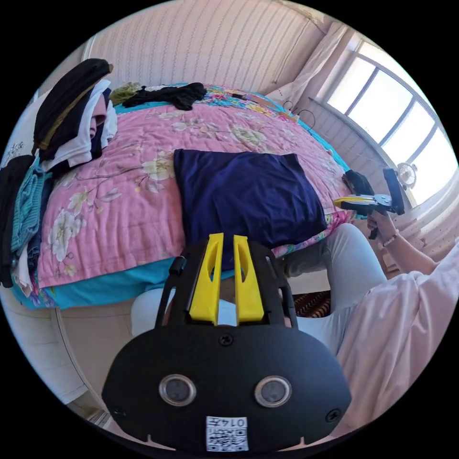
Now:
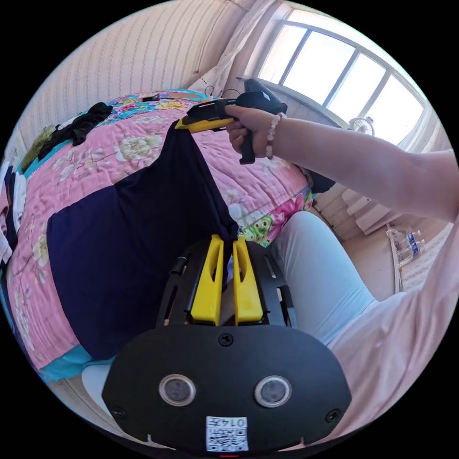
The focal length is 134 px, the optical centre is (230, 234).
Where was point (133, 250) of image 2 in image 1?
[263, 199]
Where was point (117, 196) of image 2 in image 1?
[246, 163]
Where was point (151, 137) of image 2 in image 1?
[256, 132]
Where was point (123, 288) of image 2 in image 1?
[254, 217]
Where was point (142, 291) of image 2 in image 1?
[265, 225]
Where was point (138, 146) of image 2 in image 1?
[248, 135]
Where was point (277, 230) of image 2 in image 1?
[331, 229]
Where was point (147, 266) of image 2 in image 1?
[272, 211]
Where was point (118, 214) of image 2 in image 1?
[250, 174]
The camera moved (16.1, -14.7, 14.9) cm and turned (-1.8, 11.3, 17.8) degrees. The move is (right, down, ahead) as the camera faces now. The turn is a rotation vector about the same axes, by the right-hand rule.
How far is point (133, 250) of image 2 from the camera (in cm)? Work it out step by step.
In image 1: (263, 199)
Lens distortion: too large to triangulate
Depth by eye ≈ 20.3 cm
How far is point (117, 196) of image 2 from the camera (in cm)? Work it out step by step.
In image 1: (246, 163)
Lens distortion: too large to triangulate
Depth by eye ≈ 23.8 cm
